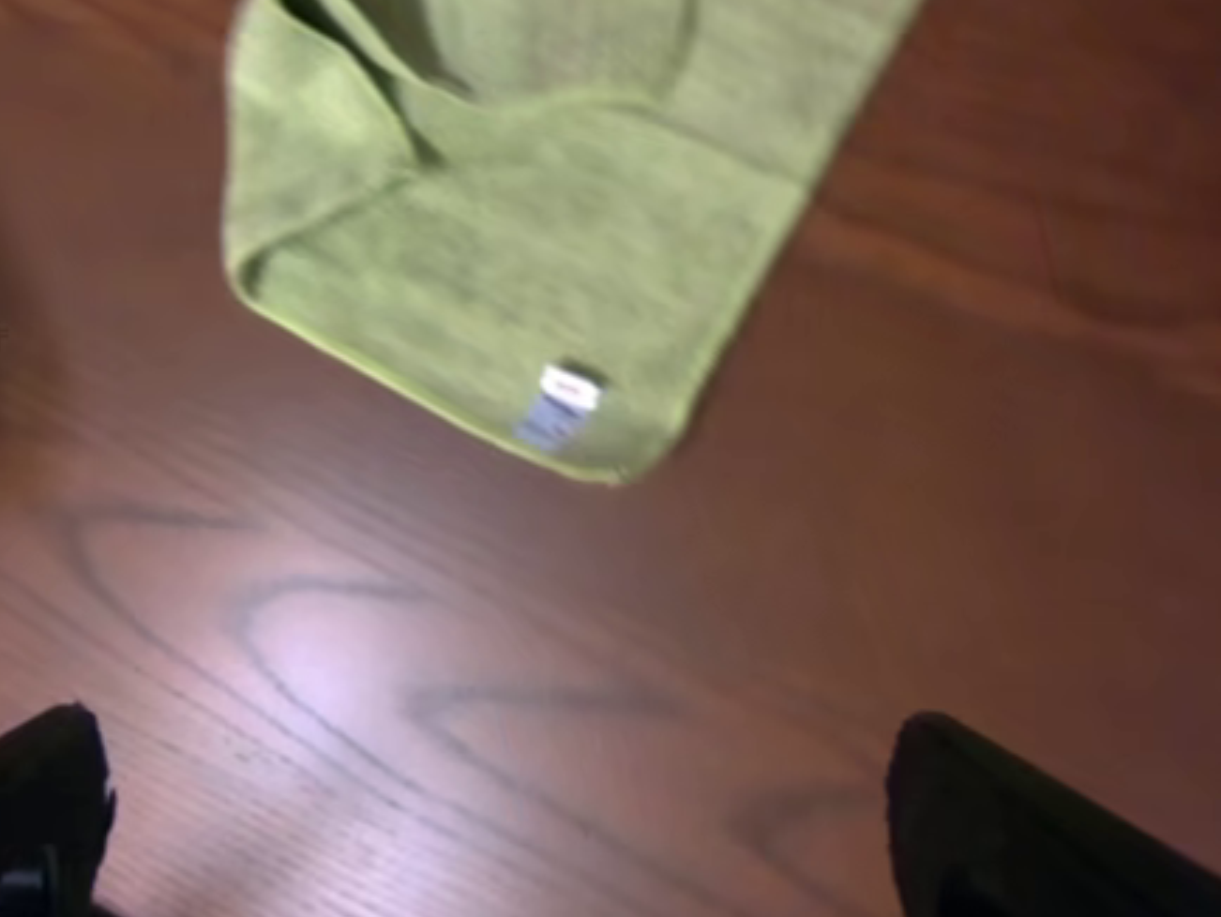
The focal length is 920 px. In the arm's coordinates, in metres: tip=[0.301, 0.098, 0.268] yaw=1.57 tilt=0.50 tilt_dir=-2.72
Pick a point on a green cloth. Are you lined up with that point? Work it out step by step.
Green cloth: pixel (541, 116)
Going straight down, the gripper lands at: (643, 551)
Gap right in the image ~ -0.041 m
Gap up in the image ~ 0.177 m
Image right, in the arm's axes = (cos(yaw), sin(yaw)) = (cos(1.57), sin(1.57)) = (0.001, 1.000)
Image up, in the arm's axes = (-sin(yaw), cos(yaw)) = (-1.000, 0.001)
Move = gap right * image right + gap up * image up = -0.041 * (0.001, 1.000) + 0.177 * (-1.000, 0.001) = (-0.177, -0.041) m
Target = tip + move = (0.301, 0.098) + (-0.177, -0.041) = (0.124, 0.057) m
Length of the move = sqrt((-0.177)**2 + (-0.041)**2) = 0.182 m
Lined up (within 0.02 m)? 0.182 >= 0.02, so no
